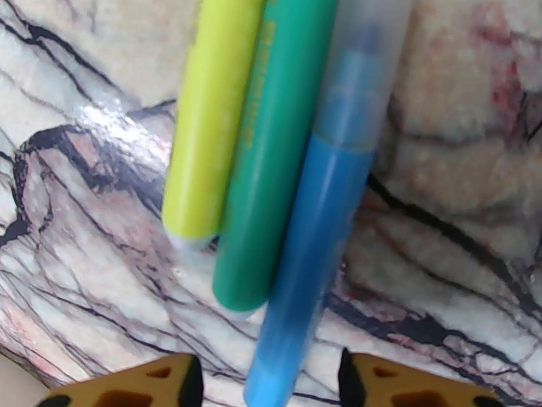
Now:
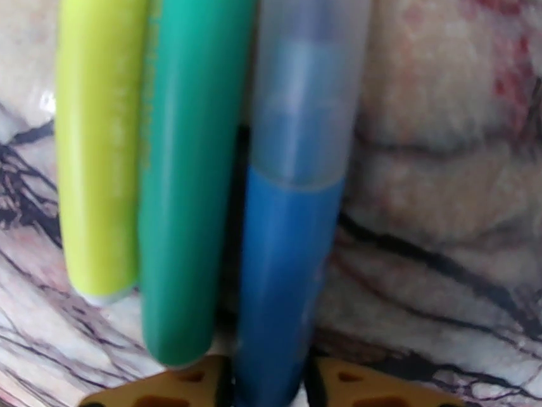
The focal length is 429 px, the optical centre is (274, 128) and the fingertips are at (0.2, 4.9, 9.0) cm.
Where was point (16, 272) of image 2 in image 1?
[97, 233]
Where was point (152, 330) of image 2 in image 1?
[225, 279]
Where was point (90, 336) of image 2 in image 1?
[156, 294]
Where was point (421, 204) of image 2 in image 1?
[438, 181]
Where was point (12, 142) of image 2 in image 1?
[122, 118]
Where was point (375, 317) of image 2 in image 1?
[400, 277]
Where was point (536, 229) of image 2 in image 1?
[526, 210]
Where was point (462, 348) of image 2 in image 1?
[468, 315]
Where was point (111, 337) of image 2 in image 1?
[176, 294]
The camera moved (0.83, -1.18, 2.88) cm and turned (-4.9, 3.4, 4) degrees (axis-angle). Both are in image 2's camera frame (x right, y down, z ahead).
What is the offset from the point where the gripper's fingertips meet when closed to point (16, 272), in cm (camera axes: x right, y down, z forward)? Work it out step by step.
Same point in image 1: (97, 233)
Lens distortion: too large to triangulate
Depth by eye: about 9.1 cm
Right of the camera: about -6.8 cm
Down from the camera: about 3.8 cm
Offset = (right, down, depth) - fingertips = (-6.8, 3.8, 9.1) - (0.2, 4.9, 9.0) = (-7.0, -1.1, 0.1) cm
If I closed now, would that point be between the fingertips? no
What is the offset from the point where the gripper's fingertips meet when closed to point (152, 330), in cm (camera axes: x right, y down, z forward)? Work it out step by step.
Same point in image 1: (225, 279)
Lens distortion: too large to triangulate
Depth by eye: about 7.2 cm
Right of the camera: about -2.3 cm
Down from the camera: about 3.9 cm
Offset = (right, down, depth) - fingertips = (-2.3, 3.9, 7.2) - (0.2, 4.9, 9.0) = (-2.5, -1.0, -1.8) cm
If I closed now, would that point be between the fingertips? maybe
